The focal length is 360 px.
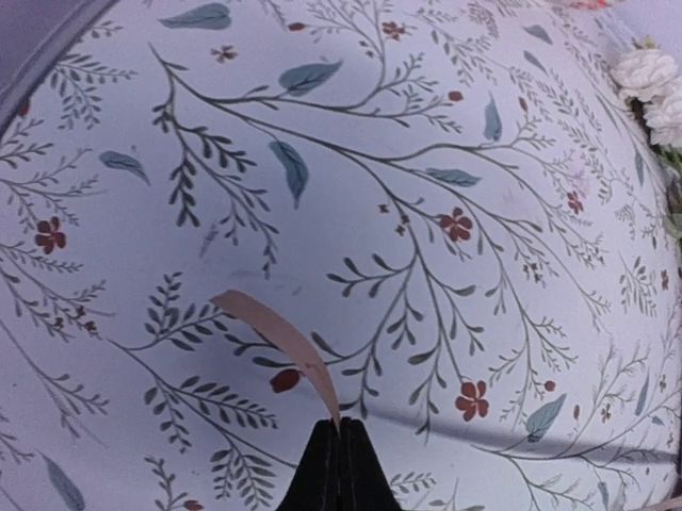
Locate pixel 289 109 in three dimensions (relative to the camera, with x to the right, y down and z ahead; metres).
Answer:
(-0.020, -0.057, 0.139)

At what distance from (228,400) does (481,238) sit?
0.122 meters

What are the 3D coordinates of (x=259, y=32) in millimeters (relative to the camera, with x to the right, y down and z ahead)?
(-36, -99, 143)

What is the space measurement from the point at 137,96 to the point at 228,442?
5.39 inches

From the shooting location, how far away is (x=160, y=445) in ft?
0.340

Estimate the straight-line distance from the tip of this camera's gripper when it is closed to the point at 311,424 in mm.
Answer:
29

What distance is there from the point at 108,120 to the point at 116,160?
0.062ft

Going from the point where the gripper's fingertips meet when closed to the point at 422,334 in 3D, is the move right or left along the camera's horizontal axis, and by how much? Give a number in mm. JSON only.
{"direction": "right", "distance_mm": 33}

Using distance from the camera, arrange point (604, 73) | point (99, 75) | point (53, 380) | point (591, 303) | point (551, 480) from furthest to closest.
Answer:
1. point (604, 73)
2. point (591, 303)
3. point (551, 480)
4. point (99, 75)
5. point (53, 380)

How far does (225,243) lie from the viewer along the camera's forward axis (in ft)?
0.404

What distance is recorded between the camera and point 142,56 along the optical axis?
0.413ft

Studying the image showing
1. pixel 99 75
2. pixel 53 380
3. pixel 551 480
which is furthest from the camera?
pixel 551 480

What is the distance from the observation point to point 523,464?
139 mm

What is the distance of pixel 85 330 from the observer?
10.4 cm

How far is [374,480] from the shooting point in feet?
0.206

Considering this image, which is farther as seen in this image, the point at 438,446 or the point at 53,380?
the point at 438,446

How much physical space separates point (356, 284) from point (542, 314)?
3.84 inches

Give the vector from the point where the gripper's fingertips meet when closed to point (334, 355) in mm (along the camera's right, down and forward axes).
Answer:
(-2, -14, 33)

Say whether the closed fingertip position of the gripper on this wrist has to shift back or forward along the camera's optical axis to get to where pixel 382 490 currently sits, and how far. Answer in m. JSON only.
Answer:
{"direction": "back", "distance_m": 0.034}

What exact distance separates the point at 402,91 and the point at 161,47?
0.111 metres

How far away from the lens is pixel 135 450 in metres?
0.101

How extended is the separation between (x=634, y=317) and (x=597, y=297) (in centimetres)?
4.9

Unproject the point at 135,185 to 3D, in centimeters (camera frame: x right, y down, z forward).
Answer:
(-7.4, -2.4, 11.8)

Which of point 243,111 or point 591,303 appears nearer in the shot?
point 243,111

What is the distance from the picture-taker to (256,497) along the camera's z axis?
0.109 meters

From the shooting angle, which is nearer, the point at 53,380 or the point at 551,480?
the point at 53,380

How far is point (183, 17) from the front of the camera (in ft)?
0.440
